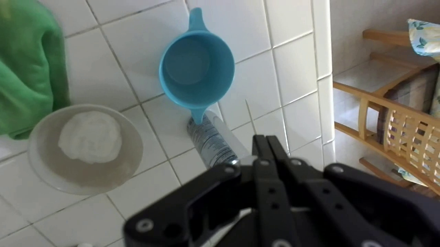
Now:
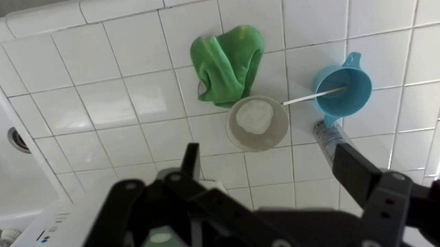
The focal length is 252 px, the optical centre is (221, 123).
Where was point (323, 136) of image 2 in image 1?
[197, 137]
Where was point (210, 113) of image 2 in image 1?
[15, 154]
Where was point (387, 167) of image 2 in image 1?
[287, 147]
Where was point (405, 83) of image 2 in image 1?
[273, 45]
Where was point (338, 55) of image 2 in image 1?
[181, 21]
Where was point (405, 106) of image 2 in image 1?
[281, 72]
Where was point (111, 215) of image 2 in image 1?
on the gripper
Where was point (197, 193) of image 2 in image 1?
on the gripper
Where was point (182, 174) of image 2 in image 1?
on the gripper
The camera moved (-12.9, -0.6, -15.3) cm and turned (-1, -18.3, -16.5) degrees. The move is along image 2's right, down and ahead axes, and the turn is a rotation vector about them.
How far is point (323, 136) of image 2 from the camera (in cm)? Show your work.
Match in image 1: (197, 137)
Lens distortion: small
Without the rotation = (197, 137) rotated by (1, 18.3, 16.5) degrees = (275, 137)
Shift in x = 275 - 323 = -48 px
Pixels from centre = 275 - 221 = 54 px
Depth = (focal length * move right - pixels from centre * move ahead) / shift = (252 * (-12.9) - 54 * (-15.3)) / (-48) = (-3250.8 - (-826.2)) / (-48) = -2424.6 / (-48) = 50.5 cm
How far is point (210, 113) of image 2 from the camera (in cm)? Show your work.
Match in image 1: (15, 154)
Lens distortion: small
Without the rotation = (15, 154) rotated by (1, 18.3, 16.5) degrees = (124, 105)
Shift in x = 124 - 210 = -86 px
Pixels from centre = 124 - 221 = -97 px
Depth = (focal length * move right - pixels from centre * move ahead) / shift = (252 * (-12.9) - (-97) * (-15.3)) / (-86) = (-3250.8 - 1484.1) / (-86) = -4734.9 / (-86) = 55.1 cm
